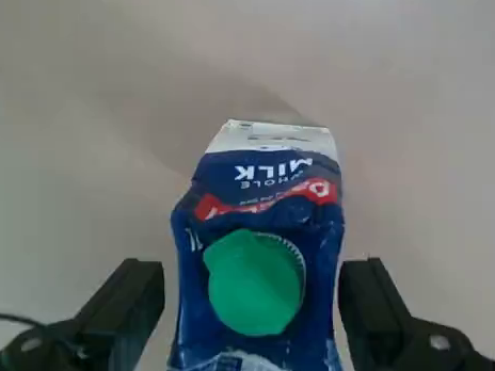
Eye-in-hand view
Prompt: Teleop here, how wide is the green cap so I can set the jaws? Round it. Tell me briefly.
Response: Close to 3 centimetres.

